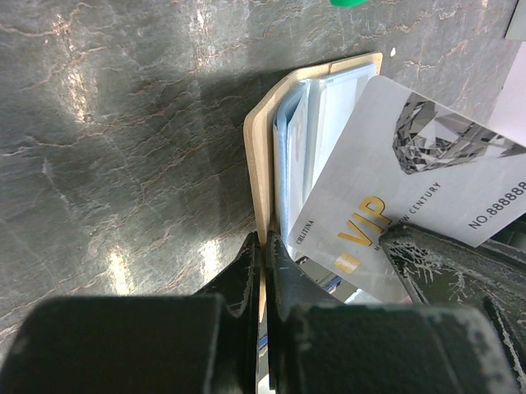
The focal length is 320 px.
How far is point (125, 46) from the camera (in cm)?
10.3
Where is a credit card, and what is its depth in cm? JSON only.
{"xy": [394, 164], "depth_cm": 10.6}
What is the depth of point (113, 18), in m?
0.097
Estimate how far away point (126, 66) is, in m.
0.105
